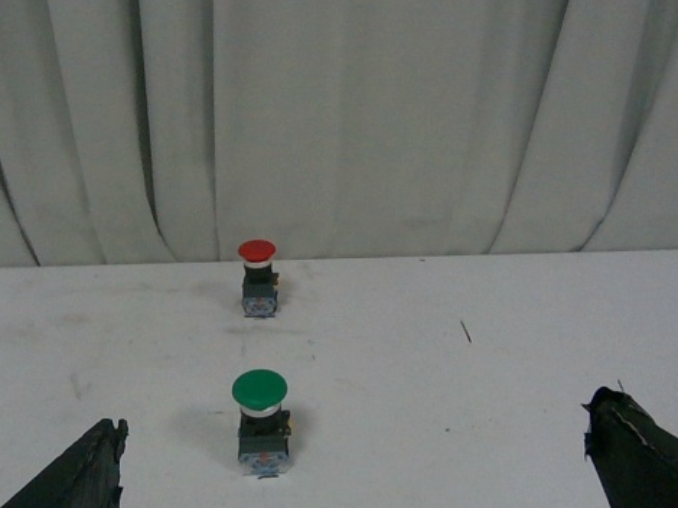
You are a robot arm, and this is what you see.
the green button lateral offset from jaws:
2.8 centimeters to the left
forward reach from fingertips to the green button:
22.9 centimeters
